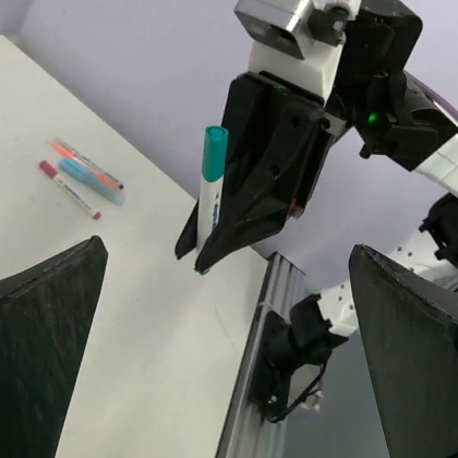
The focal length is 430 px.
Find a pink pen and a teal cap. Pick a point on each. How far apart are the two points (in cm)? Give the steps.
Pink pen: at (45, 166), depth ≈ 66.1 cm
Teal cap: at (215, 133), depth ≈ 21.9 cm
Gap across the image ≈ 29.5 cm
Depth gap = 66.1 - 21.9 = 44.2 cm
Straight-line distance = sqrt(gap across the image^2 + depth gap^2) = sqrt(29.5^2 + 44.2^2) = 53.1 cm
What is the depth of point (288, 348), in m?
0.681
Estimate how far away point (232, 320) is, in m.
0.731
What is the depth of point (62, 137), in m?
0.740
